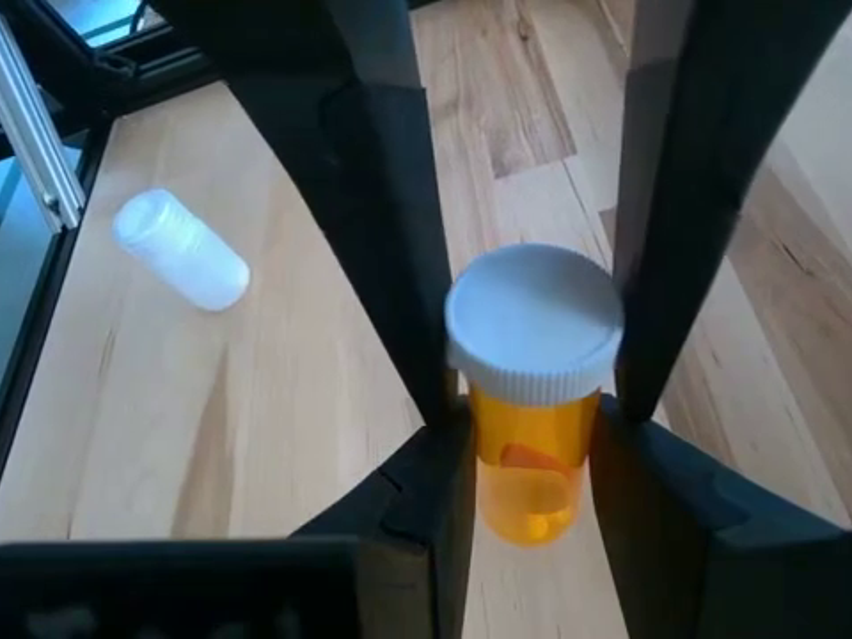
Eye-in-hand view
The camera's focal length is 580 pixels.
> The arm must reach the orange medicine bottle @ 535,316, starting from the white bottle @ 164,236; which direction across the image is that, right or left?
right
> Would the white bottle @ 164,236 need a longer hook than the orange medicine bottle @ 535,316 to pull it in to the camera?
yes
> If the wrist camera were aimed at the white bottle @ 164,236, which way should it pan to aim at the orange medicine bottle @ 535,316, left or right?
right
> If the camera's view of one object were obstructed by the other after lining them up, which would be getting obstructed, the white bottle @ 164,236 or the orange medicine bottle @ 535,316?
the white bottle
